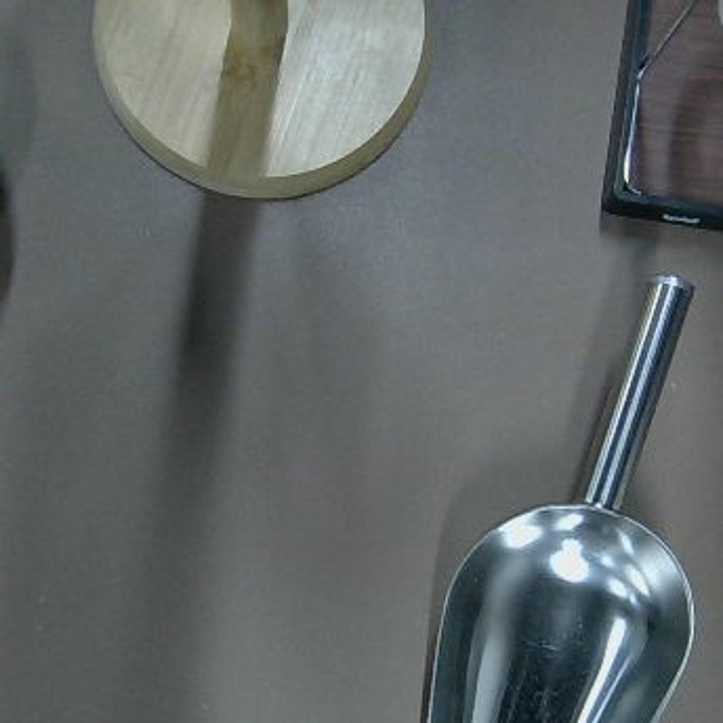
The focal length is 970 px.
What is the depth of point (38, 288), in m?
0.42
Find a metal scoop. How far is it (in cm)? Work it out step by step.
Location: (564, 639)
Edge pixels: (507, 524), (693, 617)
Span in pixels = sqrt((693 - 507)^2 + (617 - 524)^2) = 208 px
Physical span: about 8.0 cm
Distance from the camera = focal length * physical span / span in pixels = 970 * 8.0 / 208 = 37.3 cm
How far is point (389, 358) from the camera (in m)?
0.43
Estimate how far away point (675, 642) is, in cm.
38.0
